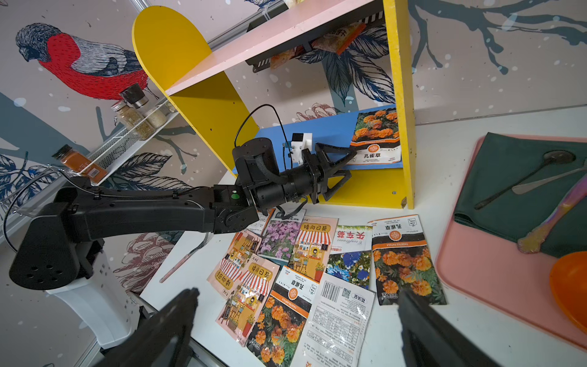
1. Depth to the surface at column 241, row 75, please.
83.2 cm
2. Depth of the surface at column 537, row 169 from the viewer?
41.5 cm
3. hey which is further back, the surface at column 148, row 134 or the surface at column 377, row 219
the surface at column 148, row 134
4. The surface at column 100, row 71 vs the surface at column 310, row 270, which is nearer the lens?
the surface at column 310, row 270
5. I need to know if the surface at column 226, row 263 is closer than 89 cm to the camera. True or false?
true
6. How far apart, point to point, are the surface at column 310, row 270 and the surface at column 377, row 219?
19.8 cm
